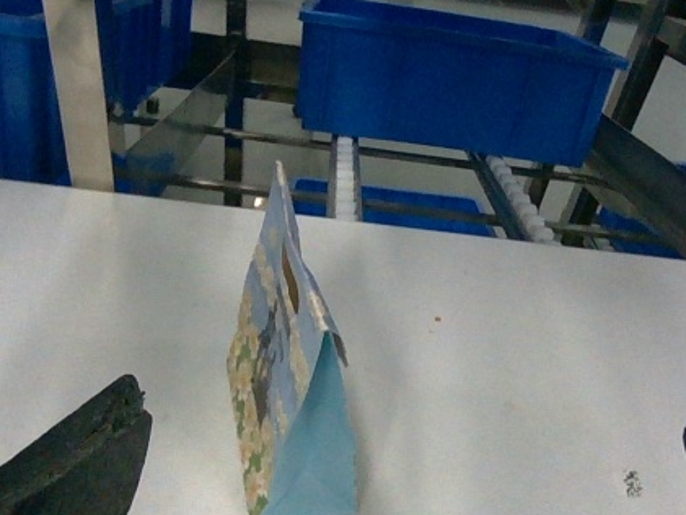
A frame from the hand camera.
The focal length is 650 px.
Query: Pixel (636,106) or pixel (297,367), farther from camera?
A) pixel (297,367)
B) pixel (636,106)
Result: B
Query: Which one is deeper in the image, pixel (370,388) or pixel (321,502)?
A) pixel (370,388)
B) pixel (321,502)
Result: A
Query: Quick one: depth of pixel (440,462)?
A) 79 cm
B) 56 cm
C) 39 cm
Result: C
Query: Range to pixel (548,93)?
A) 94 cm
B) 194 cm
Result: A
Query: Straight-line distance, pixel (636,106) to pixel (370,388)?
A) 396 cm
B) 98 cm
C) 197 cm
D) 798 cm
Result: B
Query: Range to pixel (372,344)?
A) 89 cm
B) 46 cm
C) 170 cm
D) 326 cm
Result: B
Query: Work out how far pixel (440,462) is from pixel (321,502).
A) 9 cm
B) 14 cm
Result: A
